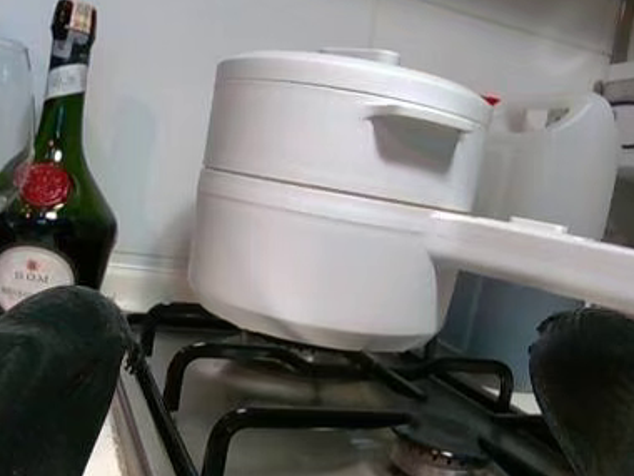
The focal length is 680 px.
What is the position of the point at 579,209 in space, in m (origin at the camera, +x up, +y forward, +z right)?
(0.022, 0.557, 0.212)

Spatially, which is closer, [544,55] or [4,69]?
[4,69]

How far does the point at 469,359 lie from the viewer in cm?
47.0

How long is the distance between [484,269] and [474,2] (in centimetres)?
42.1

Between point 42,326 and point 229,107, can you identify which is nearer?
point 42,326

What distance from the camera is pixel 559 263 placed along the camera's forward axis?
385 millimetres

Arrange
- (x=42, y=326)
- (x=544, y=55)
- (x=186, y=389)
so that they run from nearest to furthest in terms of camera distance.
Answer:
(x=42, y=326) → (x=186, y=389) → (x=544, y=55)

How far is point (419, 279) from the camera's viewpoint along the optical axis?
42.4 cm

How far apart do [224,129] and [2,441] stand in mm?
392

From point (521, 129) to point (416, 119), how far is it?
24.7cm

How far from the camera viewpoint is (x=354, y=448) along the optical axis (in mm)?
334

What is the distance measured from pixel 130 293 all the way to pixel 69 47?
0.222m

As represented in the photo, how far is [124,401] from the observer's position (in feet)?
1.215

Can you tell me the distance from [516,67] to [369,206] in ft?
1.437

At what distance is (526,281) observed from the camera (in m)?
0.398

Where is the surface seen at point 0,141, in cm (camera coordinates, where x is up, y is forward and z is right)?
(6.3, 42.9, -20.5)

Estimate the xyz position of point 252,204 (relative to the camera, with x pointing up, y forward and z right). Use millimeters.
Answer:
(20, 416, -40)

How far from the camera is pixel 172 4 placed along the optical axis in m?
0.597

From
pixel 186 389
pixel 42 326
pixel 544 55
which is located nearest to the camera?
pixel 42 326

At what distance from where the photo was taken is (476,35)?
0.738 meters

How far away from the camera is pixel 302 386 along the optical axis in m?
0.420

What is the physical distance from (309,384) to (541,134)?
29.0cm

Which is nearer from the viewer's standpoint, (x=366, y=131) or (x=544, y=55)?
(x=366, y=131)
